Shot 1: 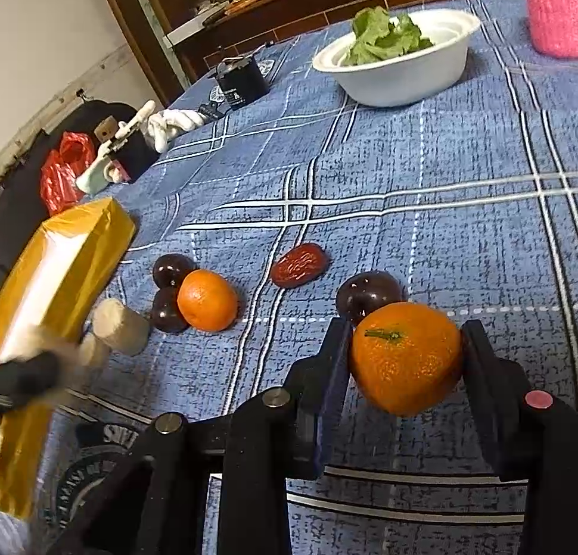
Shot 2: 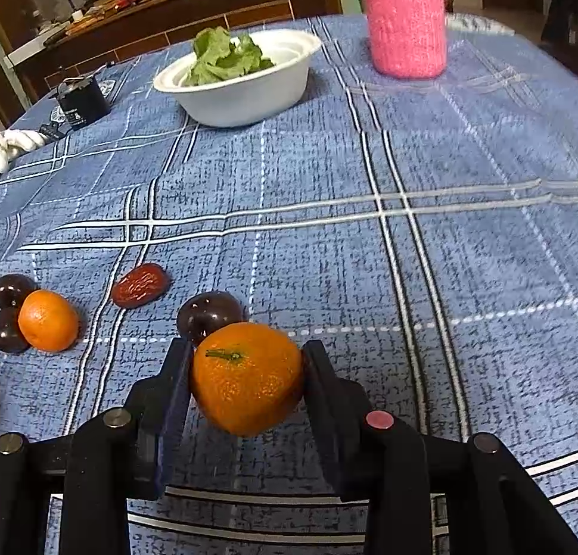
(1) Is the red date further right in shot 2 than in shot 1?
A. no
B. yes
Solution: A
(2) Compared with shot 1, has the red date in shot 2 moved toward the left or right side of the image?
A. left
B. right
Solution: A
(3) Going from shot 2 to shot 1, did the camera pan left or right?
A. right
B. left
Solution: B
